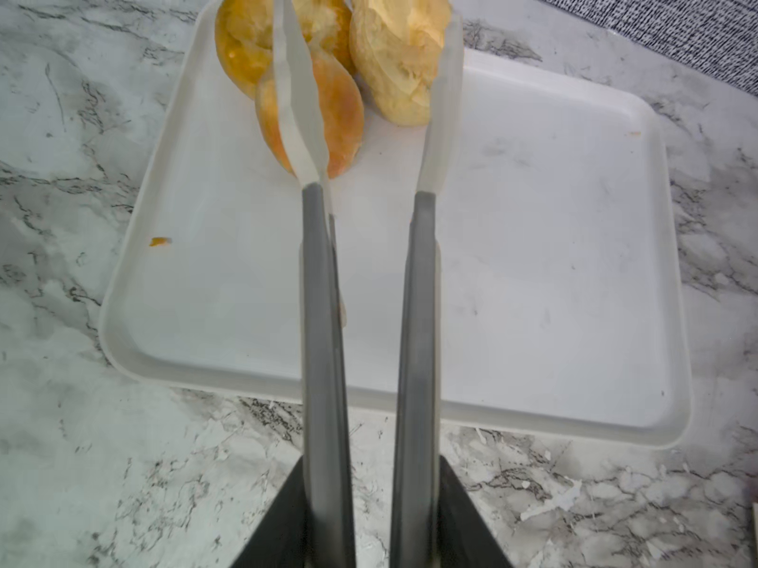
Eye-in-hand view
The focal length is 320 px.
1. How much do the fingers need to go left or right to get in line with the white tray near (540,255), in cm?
Around 12.9 centimeters right.
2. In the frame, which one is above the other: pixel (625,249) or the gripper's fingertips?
Pixel (625,249) appears above the gripper's fingertips in the frame.
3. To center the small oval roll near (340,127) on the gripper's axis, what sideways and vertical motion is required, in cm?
Shift 1.5 centimeters left and 8.4 centimeters up.
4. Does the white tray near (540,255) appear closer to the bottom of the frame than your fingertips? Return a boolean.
False.
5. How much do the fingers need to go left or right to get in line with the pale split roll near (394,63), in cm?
Around 1.7 centimeters right.
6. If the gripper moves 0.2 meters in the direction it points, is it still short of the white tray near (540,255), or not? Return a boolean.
False
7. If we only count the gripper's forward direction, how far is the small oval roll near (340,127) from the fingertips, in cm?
14.4 centimeters along the approach axis.
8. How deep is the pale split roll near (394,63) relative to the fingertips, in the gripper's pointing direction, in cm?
17.3 centimeters more.
